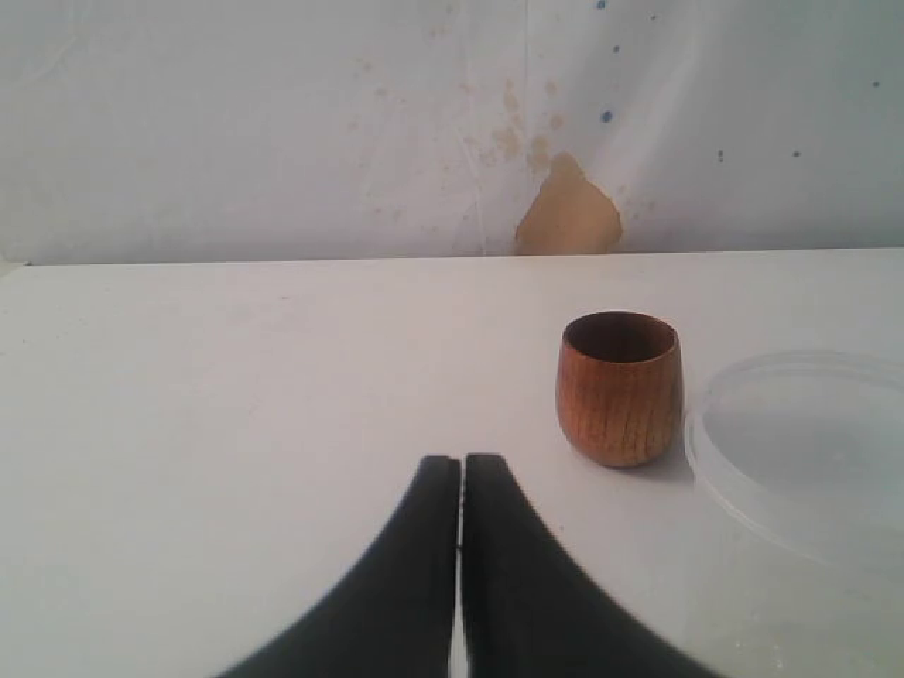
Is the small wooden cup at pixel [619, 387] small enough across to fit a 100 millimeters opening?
Yep

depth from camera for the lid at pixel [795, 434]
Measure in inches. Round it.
~17 inches

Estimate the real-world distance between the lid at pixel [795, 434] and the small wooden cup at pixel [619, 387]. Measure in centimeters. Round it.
~14 centimeters

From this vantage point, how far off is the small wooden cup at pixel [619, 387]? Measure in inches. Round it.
~15 inches

